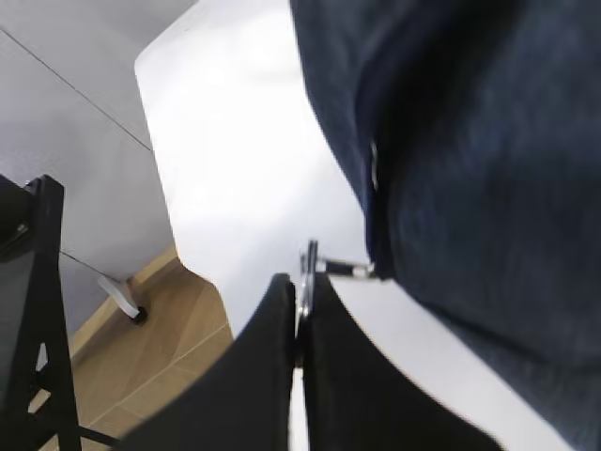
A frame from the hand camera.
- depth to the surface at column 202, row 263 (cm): 34
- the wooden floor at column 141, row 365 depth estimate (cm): 142
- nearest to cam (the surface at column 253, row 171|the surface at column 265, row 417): surface at column 265, row 417
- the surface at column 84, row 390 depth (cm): 150
